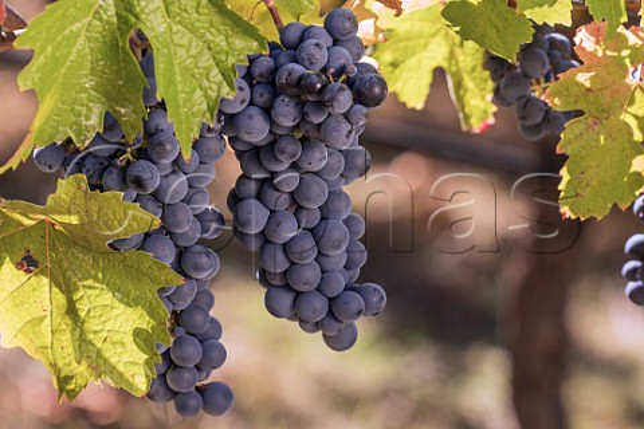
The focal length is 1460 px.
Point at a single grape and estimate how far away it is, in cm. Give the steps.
Location: (199, 262)
Endpoints: (181, 259), (219, 264)
Apparent span = sqrt((219 - 181)^2 + (264 - 259)^2) = 38 px
True span: about 1.6 cm
Depth = focal length * true span / apparent span = 1460 * 1.6 / 38 = 61.5 cm
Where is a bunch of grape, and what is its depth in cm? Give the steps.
Location: (168, 243)
Endpoints: (146, 55), (213, 414)
Apparent span = sqrt((213 - 146)^2 + (414 - 55)^2) = 365 px
True span: about 14.9 cm
Depth = focal length * true span / apparent span = 1460 * 14.9 / 365 = 59.6 cm
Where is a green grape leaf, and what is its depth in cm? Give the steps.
Location: (431, 54)
Endpoints: (387, 28), (494, 110)
Apparent span = sqrt((494 - 387)^2 + (110 - 28)^2) = 135 px
True span: about 7.1 cm
Depth = focal length * true span / apparent span = 1460 * 7.1 / 135 = 76.8 cm
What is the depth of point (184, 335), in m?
0.620
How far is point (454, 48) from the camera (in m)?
0.766
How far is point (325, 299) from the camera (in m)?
0.618
